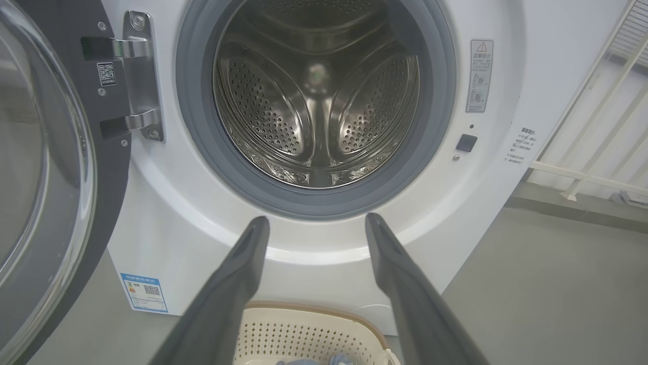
The surface at [143, 341] and the surface at [336, 70] sit about 66.1 cm from each other.
Measured in 3D, the distance from the surface at [438, 148] to the steel hinge at [139, 76] is 34.8 cm.
The steel hinge at [139, 76] is at a depth of 24.0 cm.
Relative to the camera, the surface at [152, 306] sits at a depth of 46.1 cm.
In camera coordinates, the surface at [433, 161] has a depth of 33.4 cm.
The distance from the camera to the surface at [336, 70] is 55.4 cm.
The z-distance from the camera to the surface at [143, 341] is 44.5 cm.
